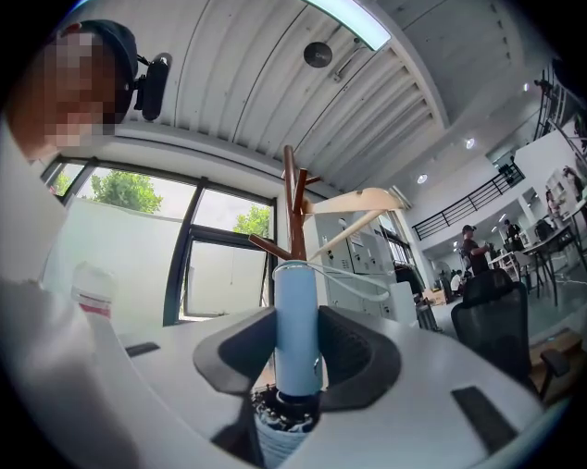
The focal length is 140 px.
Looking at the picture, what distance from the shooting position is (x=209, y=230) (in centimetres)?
129.2

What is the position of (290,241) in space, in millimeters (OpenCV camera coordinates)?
(-7, 15, 285)

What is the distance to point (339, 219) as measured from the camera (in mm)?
1258

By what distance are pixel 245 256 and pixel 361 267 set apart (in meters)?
1.197

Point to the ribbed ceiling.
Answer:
(257, 80)

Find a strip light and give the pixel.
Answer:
[355, 18]

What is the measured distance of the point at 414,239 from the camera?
495.8cm

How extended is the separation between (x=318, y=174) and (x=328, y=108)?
0.950 metres

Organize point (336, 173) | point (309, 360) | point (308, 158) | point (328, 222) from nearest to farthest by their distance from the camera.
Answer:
point (309, 360)
point (328, 222)
point (308, 158)
point (336, 173)

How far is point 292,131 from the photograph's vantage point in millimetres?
1444

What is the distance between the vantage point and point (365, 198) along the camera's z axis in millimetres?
127

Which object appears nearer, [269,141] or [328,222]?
[328,222]

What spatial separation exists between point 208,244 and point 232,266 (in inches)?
13.77

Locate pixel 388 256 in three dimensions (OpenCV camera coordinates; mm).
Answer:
(1264, 294, 1647)

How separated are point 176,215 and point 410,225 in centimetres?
732.5

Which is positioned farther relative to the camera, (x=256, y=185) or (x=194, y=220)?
(x=256, y=185)

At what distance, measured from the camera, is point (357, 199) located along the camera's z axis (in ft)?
0.453

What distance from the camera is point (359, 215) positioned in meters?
2.693

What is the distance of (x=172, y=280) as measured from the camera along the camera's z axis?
0.924 m
